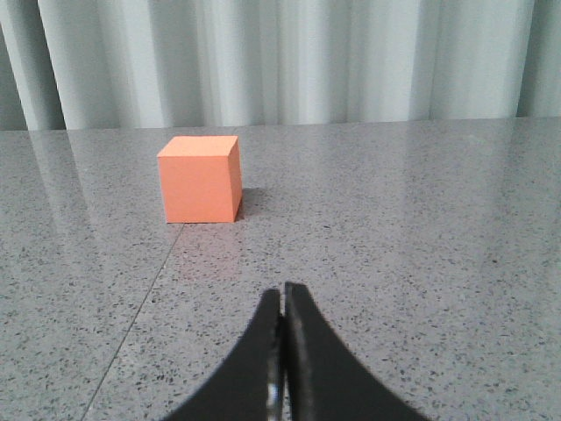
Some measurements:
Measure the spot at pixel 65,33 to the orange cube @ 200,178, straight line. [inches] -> My estimate is 17.5 in.
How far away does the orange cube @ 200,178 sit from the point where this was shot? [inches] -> That's 14.4 in.
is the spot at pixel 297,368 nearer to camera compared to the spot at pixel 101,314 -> yes
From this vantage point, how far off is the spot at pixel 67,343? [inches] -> Approximately 9.7 in.
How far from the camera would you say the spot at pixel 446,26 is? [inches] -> The camera is 26.7 in from the spot at pixel 446,26.
